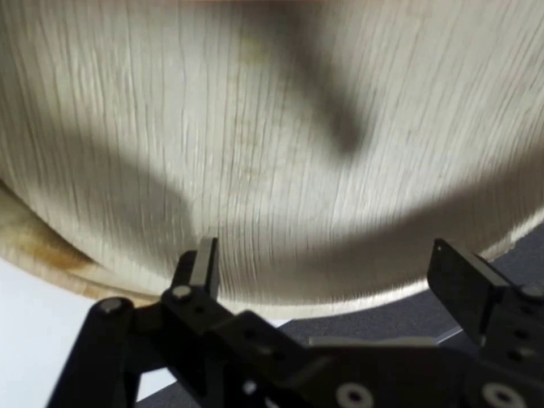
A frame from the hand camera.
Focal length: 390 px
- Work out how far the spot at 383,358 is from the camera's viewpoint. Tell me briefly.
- 8.7 cm or so.
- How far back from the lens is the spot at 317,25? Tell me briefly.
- 15.0 cm or so.
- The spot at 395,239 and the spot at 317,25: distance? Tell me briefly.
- About 11.3 cm, straight-line.
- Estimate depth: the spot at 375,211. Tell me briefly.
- 20.2 cm from the camera.
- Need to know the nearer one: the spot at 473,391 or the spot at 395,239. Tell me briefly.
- The spot at 473,391, it seems.
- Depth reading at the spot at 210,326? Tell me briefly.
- 9.7 cm or so.
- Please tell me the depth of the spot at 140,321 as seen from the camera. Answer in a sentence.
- It's 10.8 cm away.
